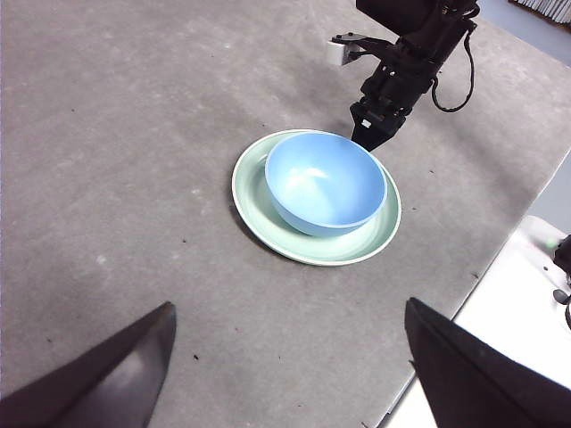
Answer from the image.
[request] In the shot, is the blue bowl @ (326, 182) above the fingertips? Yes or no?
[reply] yes
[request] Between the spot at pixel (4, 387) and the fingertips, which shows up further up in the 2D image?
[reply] the fingertips
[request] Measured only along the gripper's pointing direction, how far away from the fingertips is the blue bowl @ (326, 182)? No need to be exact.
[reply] 38 centimeters
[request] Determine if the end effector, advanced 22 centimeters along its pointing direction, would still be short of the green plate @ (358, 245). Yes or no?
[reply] yes
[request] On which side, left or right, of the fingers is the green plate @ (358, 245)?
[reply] right
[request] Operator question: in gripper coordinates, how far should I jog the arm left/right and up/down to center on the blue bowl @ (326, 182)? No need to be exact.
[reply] right 4 centimeters; down 7 centimeters
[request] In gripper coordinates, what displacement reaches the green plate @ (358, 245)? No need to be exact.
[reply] right 8 centimeters; down 13 centimeters; forward 32 centimeters
